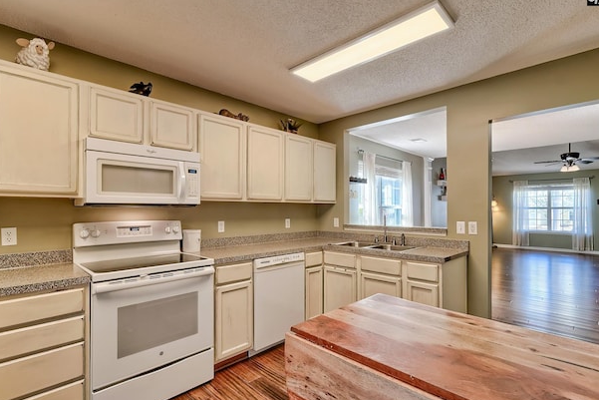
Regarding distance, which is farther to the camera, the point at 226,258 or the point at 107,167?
the point at 226,258

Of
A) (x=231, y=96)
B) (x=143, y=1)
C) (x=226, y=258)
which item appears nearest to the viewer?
(x=143, y=1)

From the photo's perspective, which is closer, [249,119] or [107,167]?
[107,167]

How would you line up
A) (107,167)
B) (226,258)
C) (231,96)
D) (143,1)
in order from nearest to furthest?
(143,1), (107,167), (226,258), (231,96)

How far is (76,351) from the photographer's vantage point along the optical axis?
1.84m

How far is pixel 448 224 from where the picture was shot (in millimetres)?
3152

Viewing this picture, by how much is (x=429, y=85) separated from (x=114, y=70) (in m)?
2.85

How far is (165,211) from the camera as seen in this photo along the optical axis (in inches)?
111

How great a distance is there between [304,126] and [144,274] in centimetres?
290

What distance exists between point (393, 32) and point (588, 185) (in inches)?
431

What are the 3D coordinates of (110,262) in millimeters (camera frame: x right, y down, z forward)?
(-1413, 469, 2299)

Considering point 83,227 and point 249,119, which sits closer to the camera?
point 83,227

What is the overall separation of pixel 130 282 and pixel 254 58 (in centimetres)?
191

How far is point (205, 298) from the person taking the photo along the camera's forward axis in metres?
2.40

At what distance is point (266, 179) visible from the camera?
3323 mm

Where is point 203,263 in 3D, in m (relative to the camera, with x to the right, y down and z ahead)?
(-0.74, 0.50, 2.39)

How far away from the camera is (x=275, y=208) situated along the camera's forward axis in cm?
383

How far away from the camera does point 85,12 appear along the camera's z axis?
77.0 inches

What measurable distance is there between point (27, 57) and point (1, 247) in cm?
128

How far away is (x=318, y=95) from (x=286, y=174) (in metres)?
0.92

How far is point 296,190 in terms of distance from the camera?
3.65 meters

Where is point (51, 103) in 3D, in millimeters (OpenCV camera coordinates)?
(-1626, -633, 2027)

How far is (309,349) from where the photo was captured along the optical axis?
118 centimetres
